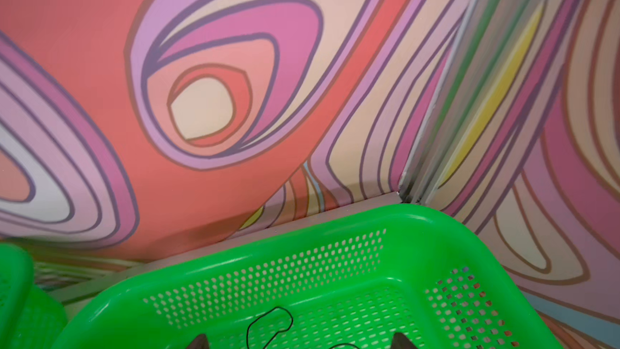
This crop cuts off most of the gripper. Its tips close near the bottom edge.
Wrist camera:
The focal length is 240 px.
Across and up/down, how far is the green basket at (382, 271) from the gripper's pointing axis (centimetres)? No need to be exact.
Move 10 centimetres to the right and 11 centimetres down.

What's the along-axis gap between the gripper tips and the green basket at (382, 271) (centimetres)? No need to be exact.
17 centimetres forward.

